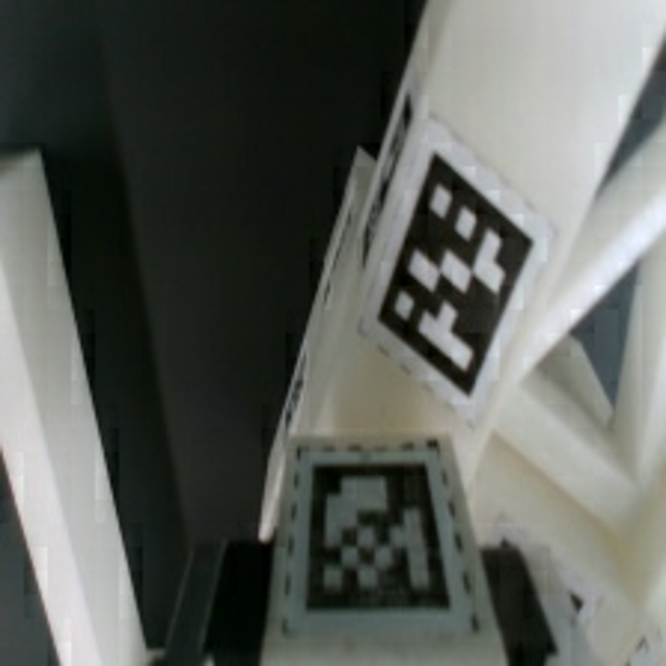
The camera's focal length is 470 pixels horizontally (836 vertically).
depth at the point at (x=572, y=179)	0.075 meters.
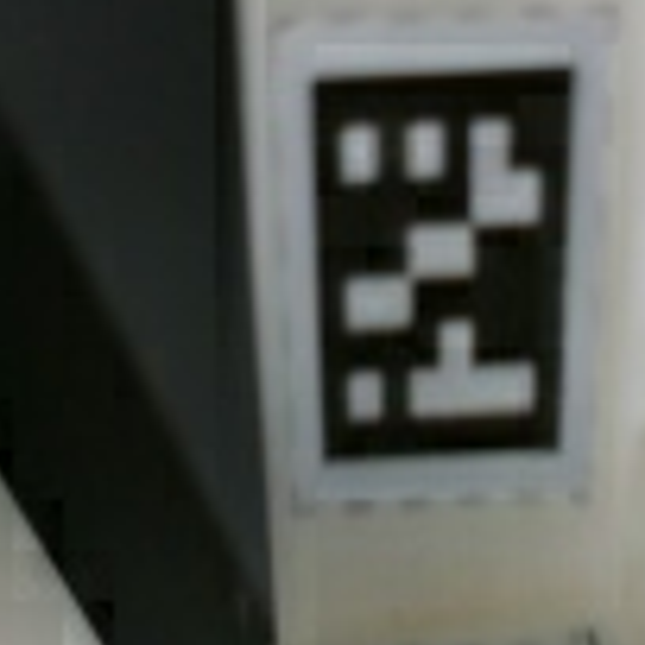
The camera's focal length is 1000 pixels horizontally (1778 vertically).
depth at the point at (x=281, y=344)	0.085 meters.
